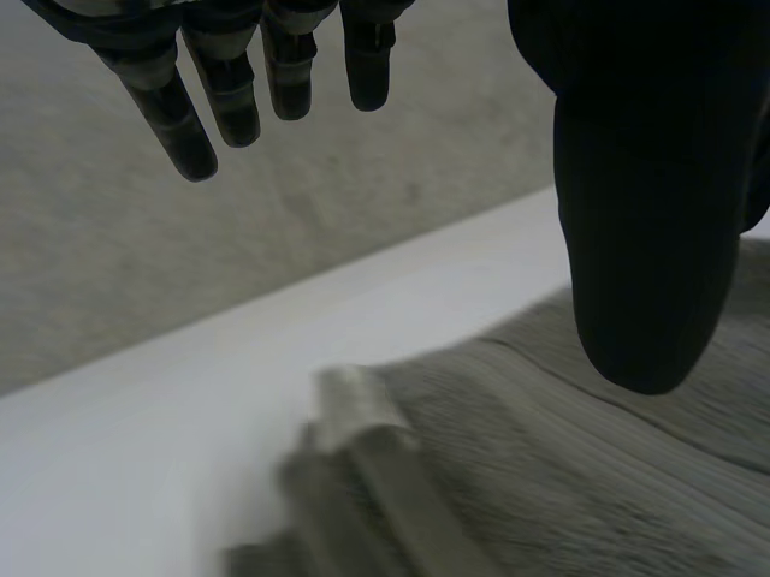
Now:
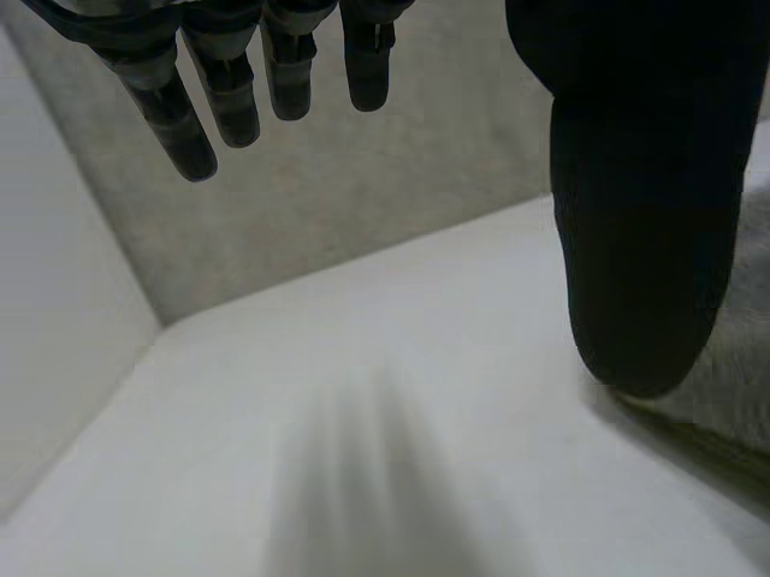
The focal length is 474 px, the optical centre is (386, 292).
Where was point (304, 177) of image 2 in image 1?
[51, 252]
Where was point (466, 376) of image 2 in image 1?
[212, 511]
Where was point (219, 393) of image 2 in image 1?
out of view
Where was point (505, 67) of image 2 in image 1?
[291, 134]
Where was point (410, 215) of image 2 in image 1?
[197, 292]
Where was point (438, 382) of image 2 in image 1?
[173, 526]
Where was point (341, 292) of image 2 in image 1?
[94, 396]
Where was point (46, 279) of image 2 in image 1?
out of view
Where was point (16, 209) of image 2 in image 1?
out of view
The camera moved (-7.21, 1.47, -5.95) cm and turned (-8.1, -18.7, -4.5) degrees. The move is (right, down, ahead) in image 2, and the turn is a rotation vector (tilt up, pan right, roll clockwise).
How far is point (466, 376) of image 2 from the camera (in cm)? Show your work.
In image 1: (212, 511)
Lens distortion: small
Corrected for the turn = (212, 511) rotated by (8.1, 18.7, 4.5) degrees = (366, 416)
Parallax in x = 366 - 466 = -100 px
Pixels from centre = 366 - 386 = -20 px
Depth = (focal length · move right - pixels from centre · move ahead) / parallax = (474 · (-7.21) - (-20) · (-5.95)) / (-100) = (-3417.54 - 119) / (-100) = -3536.54 / (-100) = 35.4 cm
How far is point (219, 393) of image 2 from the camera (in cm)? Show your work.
In image 1: out of view, so can't triangulate
Depth ≈ 45.4 cm
